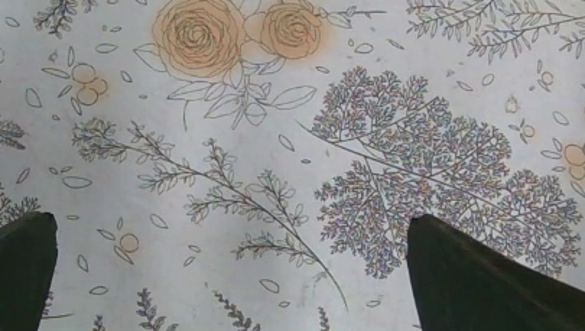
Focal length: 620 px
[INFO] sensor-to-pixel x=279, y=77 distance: 268 millimeters.
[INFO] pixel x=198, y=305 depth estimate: 244 millimeters.
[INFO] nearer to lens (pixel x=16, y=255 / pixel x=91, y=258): Pixel x=16, y=255.
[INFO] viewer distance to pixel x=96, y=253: 238 millimeters.
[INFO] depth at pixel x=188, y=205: 250 millimeters.
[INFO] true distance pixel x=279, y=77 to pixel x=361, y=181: 57 millimeters.
